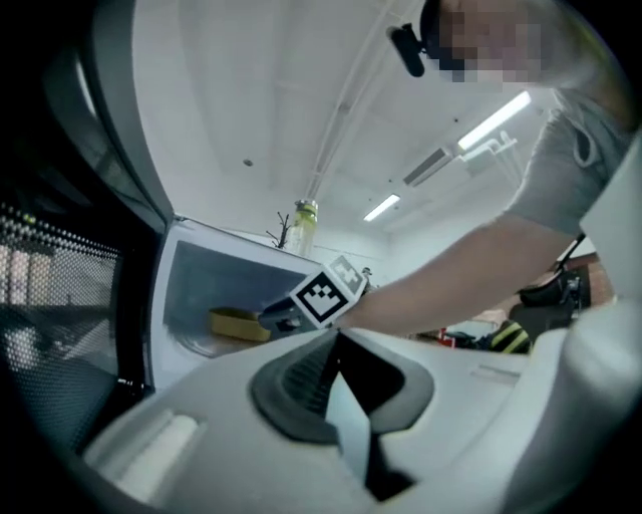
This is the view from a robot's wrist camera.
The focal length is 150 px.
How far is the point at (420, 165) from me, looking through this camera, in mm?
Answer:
2056 millimeters
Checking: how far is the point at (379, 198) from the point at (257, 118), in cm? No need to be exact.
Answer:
349 centimeters
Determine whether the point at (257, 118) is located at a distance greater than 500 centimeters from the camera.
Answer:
No
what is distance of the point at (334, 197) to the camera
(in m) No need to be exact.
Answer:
4.34 meters
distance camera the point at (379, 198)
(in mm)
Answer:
3977 millimeters
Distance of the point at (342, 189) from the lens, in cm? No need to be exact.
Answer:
395 centimeters
